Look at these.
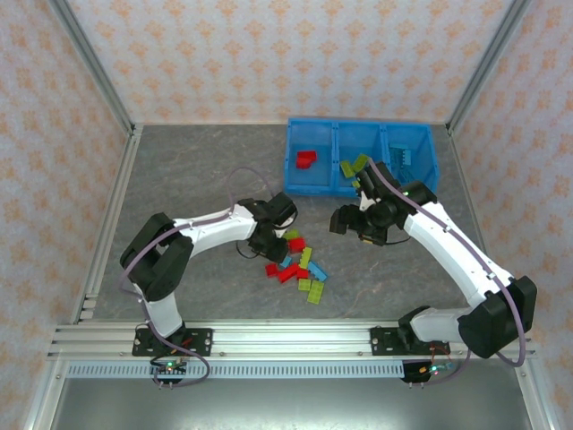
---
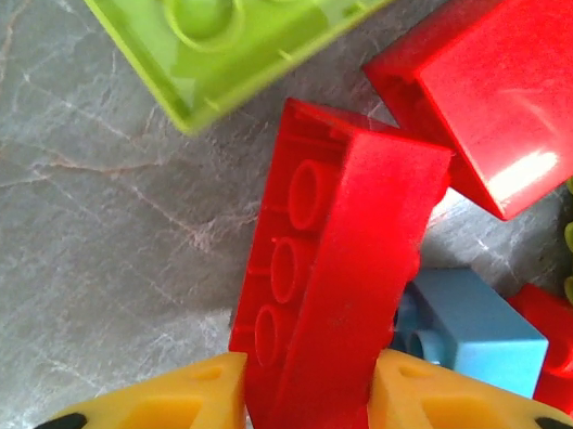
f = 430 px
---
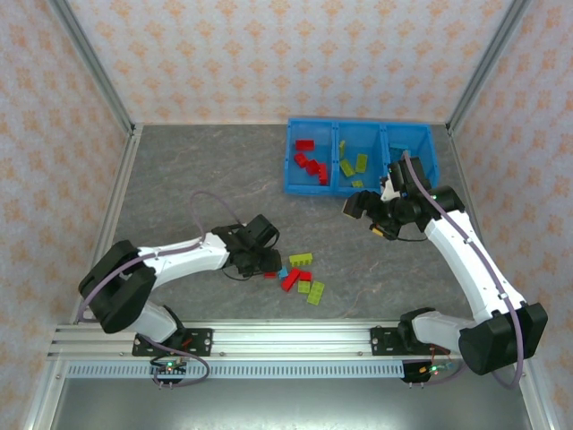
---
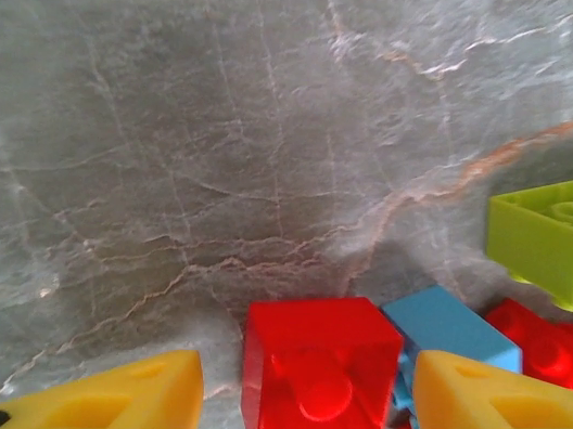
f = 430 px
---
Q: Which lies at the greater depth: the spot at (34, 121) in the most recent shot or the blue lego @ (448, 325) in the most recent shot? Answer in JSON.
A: {"estimate": "blue lego @ (448, 325) in the most recent shot"}
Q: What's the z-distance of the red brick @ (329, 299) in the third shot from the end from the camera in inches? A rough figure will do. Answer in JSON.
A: {"estimate_in": 3}
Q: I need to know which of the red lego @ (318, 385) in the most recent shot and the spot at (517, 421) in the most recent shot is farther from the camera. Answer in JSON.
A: {"estimate": "red lego @ (318, 385) in the most recent shot"}
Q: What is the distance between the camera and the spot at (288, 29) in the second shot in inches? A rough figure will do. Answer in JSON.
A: {"estimate_in": 3}
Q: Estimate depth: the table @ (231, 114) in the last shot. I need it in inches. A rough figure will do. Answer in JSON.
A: {"estimate_in": 4}
